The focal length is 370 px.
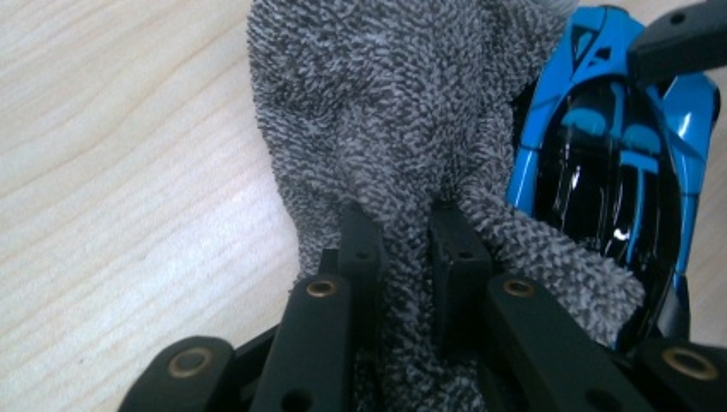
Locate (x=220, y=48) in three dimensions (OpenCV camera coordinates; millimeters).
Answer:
(-50, -55, 129)

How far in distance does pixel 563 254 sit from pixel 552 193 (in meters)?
0.037

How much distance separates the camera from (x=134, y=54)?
0.126 meters

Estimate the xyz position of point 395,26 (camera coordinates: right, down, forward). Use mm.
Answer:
(7, -39, 80)

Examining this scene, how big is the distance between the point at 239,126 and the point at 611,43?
12.7 cm

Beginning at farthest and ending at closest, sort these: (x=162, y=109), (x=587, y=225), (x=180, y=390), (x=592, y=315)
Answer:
1. (x=162, y=109)
2. (x=587, y=225)
3. (x=592, y=315)
4. (x=180, y=390)

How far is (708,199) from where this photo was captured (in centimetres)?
14.2

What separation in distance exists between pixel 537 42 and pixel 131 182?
5.09 inches

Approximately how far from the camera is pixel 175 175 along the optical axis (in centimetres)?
12.3

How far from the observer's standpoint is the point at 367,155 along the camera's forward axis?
80 millimetres

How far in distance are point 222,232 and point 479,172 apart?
3.28 inches

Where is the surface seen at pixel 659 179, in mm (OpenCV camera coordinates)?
(88, -8, 109)

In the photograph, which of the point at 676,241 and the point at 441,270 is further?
the point at 676,241

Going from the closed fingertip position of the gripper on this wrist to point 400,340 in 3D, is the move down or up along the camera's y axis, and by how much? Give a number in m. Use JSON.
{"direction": "down", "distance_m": 0.021}

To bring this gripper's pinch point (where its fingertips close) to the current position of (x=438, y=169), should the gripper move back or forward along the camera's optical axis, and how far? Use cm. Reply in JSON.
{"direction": "back", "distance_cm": 3.1}

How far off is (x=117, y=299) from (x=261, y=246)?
0.157 ft

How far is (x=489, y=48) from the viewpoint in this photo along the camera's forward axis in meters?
0.090

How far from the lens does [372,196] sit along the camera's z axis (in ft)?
0.256

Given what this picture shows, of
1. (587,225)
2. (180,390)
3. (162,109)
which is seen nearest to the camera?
(180,390)

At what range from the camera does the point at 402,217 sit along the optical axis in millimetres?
78

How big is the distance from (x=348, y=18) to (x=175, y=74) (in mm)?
75

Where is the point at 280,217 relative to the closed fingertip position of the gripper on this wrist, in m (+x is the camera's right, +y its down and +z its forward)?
(-0.038, -0.003, 0.012)

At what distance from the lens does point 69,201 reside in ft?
0.391

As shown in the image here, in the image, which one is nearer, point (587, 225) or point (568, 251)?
point (568, 251)

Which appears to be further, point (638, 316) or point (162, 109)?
point (162, 109)

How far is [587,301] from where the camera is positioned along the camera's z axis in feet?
0.248

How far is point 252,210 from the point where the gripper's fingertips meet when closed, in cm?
4.9
